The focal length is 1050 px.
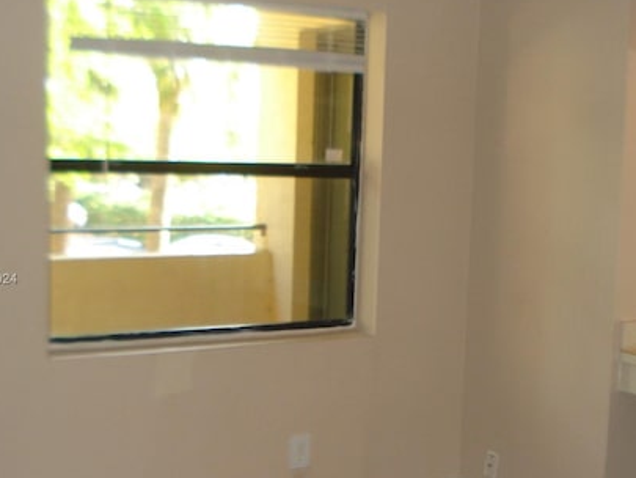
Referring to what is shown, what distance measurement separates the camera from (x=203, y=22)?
3973mm

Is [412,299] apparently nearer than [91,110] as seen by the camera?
No

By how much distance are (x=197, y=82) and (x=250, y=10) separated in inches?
13.7

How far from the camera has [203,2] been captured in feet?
13.0

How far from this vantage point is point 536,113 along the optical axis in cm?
431

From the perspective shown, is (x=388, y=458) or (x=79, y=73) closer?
(x=79, y=73)

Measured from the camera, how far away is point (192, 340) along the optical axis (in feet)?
13.1

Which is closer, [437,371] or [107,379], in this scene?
[107,379]

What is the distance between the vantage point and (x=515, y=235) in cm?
441

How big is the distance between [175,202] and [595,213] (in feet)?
5.32

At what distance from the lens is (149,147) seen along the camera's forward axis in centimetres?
393

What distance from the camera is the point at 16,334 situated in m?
3.60

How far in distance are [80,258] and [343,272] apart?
1157 mm

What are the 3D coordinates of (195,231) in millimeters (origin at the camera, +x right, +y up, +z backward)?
(-478, 27, -4083)

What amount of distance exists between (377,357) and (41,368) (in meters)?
1.44

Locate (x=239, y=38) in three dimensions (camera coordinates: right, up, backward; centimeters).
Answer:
(-30, 77, -406)

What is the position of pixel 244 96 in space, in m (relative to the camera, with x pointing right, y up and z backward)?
(-0.29, 0.56, -4.13)

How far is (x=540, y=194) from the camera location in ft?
14.1

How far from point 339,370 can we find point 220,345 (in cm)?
56

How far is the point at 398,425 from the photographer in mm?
4487

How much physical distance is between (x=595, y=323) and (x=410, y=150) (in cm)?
105
